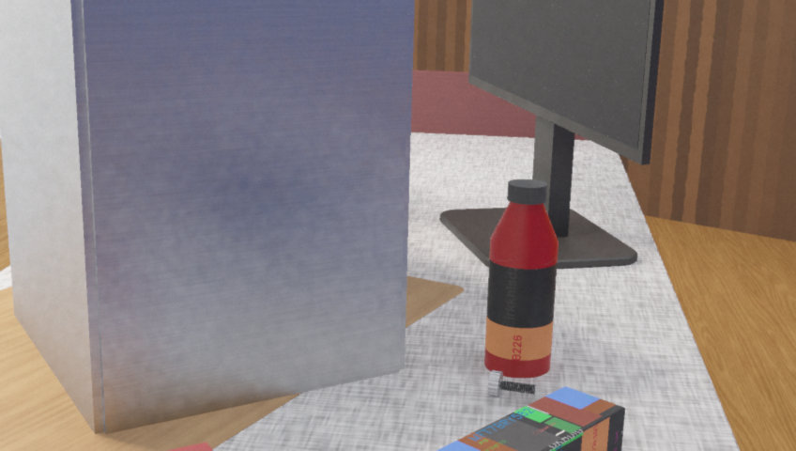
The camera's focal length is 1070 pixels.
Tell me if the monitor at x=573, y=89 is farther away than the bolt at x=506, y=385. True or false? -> true
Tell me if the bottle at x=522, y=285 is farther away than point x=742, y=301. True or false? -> false
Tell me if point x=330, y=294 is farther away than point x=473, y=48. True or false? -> false
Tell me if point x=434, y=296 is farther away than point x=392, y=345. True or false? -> true
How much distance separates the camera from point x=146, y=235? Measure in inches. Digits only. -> 27.4
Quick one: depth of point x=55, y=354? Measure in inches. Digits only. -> 31.3
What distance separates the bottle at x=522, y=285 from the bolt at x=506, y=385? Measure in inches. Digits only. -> 3.0
